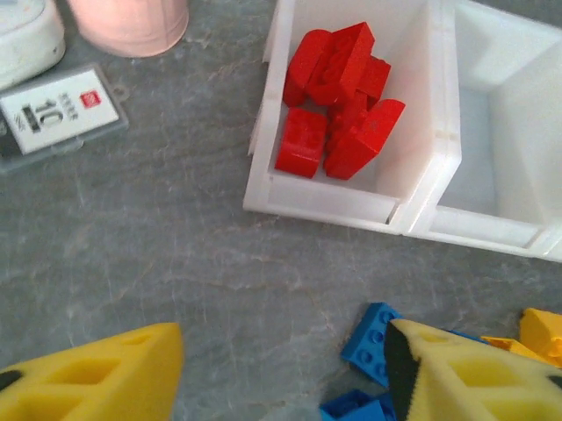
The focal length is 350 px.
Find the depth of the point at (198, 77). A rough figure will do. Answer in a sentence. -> It's 286 mm away.
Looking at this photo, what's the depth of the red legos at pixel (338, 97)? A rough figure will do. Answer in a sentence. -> The camera is 258 mm from the red legos at pixel (338, 97).
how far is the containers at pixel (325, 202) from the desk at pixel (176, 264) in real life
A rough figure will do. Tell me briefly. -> roughly 113 mm
